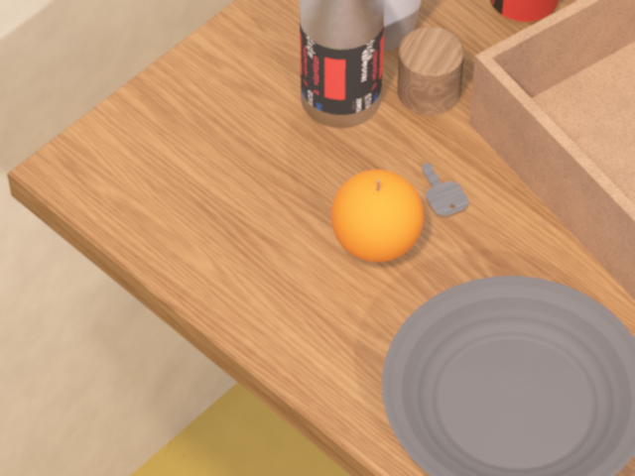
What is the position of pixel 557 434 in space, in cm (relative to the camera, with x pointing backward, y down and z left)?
(-137.9, 12.8, -15.5)

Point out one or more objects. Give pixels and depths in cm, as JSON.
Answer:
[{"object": "cylinder", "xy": [430, 70], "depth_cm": 150.6}, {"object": "key", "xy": [444, 195], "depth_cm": 149.4}]

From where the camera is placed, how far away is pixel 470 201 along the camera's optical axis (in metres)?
1.496

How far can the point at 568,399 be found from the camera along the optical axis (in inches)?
54.91

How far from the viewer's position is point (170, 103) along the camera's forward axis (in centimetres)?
154.9

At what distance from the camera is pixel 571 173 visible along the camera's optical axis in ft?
4.714

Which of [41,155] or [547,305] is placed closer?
[547,305]

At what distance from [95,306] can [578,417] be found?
78.1 cm

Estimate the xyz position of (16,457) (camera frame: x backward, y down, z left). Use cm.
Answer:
(-212.0, 21.9, 30.0)

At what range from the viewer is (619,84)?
61.21 inches

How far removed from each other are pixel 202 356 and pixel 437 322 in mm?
919

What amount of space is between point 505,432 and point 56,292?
2.345 feet

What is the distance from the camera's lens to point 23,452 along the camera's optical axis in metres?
2.125

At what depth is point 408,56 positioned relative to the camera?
151.4cm

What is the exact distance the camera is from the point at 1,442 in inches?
81.84

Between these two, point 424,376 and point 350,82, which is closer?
point 424,376

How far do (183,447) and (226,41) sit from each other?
87.2cm

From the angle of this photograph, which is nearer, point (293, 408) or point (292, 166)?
point (293, 408)
